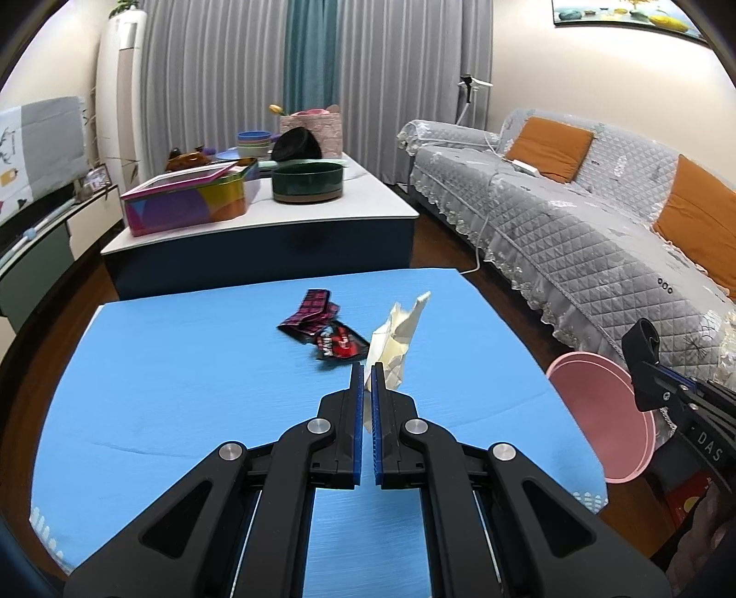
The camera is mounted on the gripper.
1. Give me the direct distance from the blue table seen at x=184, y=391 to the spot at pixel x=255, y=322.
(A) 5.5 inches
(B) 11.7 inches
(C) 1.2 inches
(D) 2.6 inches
(A)
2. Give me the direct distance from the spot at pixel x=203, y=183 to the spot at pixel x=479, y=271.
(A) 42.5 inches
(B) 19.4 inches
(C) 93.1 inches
(A)
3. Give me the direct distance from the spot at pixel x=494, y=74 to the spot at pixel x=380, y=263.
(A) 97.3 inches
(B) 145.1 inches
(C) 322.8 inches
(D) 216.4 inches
(A)
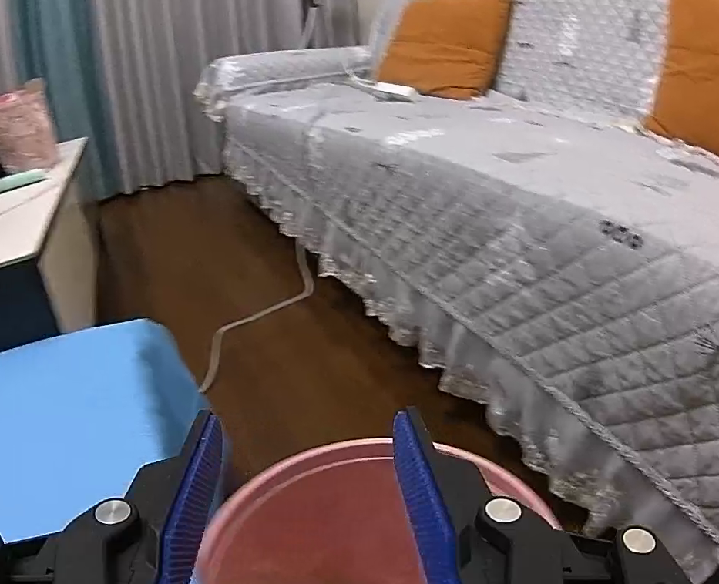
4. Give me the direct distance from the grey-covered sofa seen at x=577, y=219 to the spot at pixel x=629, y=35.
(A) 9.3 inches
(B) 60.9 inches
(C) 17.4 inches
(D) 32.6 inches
(D)
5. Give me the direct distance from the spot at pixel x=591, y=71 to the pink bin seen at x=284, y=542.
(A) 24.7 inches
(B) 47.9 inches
(B)
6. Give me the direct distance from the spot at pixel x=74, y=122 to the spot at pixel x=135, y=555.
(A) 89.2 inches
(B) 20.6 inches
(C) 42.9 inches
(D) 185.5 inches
(A)
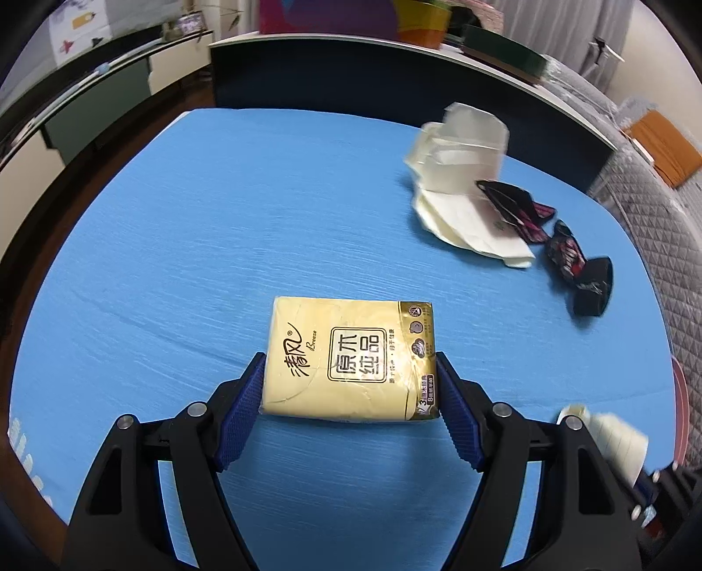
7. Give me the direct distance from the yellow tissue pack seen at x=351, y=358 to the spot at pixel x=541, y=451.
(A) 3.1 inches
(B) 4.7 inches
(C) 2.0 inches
(A)
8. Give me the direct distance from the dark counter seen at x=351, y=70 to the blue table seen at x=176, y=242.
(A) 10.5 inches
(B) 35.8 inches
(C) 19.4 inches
(A)
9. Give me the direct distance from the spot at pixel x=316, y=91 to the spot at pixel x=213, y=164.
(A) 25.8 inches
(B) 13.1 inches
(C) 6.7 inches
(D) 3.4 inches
(C)
